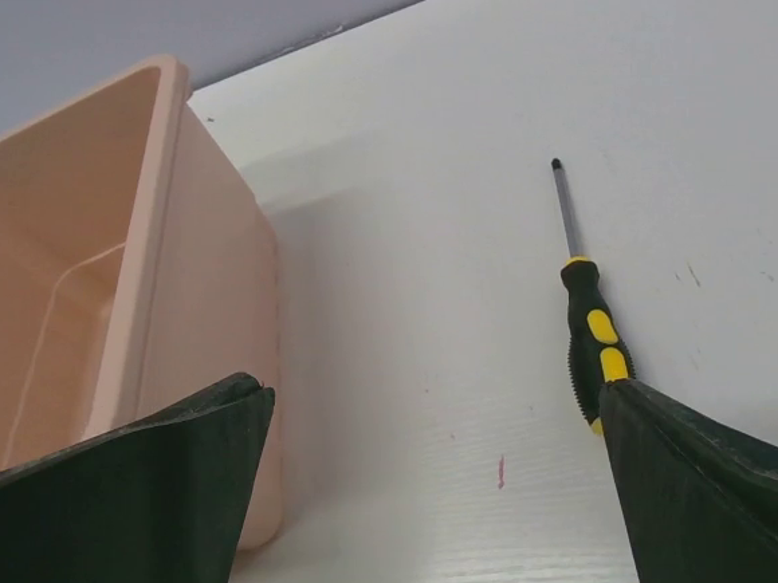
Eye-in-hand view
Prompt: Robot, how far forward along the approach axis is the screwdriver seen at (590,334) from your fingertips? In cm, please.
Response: 9.4

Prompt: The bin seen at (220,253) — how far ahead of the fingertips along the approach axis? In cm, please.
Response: 15.5

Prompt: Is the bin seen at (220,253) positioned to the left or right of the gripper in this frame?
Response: left

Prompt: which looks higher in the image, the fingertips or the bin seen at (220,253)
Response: the bin seen at (220,253)

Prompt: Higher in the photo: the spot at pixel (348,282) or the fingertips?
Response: the spot at pixel (348,282)

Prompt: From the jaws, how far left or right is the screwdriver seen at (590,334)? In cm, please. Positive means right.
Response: 7.4

